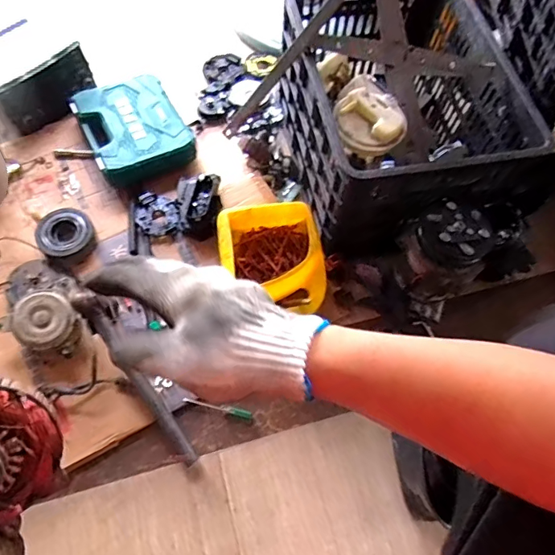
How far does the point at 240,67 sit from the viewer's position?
1.12 m

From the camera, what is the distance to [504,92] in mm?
777

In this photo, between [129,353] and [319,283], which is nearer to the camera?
[129,353]

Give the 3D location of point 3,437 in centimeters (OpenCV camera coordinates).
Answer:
(-14.4, 8.4, 24.0)

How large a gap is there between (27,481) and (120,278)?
12.5 cm

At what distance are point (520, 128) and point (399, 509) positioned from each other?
2.153 feet

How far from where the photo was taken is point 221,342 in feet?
0.86

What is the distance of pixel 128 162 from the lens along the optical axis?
895 millimetres

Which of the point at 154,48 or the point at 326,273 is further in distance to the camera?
the point at 154,48

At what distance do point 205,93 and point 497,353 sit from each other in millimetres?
929

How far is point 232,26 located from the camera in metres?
1.23

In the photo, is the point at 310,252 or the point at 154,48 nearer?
the point at 310,252

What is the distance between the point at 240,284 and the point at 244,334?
1.47 inches

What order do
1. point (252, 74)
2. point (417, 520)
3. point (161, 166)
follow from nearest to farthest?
1. point (417, 520)
2. point (161, 166)
3. point (252, 74)

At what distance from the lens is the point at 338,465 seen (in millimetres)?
761

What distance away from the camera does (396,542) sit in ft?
2.37

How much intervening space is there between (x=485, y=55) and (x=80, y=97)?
798 millimetres

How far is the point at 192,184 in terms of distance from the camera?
893 mm

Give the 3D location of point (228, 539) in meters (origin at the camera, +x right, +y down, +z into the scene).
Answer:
(-0.075, 0.401, 0.703)

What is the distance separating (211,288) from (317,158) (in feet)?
1.97

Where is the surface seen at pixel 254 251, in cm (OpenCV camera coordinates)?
(-4.4, -5.0, 87.2)

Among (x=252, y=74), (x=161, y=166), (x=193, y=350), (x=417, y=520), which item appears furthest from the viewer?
(x=252, y=74)

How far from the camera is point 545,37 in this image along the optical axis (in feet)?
2.54
